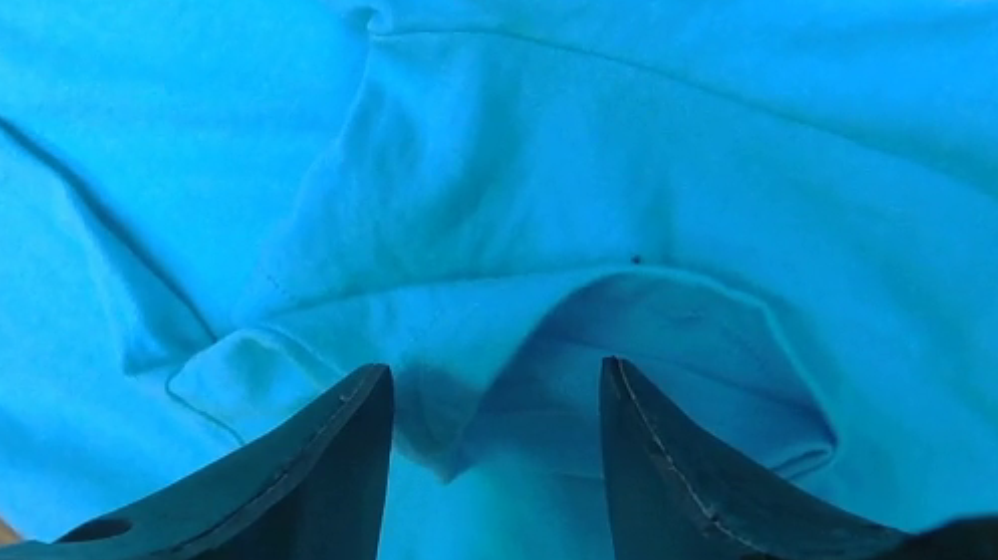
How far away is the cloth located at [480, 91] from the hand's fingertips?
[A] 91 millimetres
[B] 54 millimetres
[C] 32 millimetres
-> B
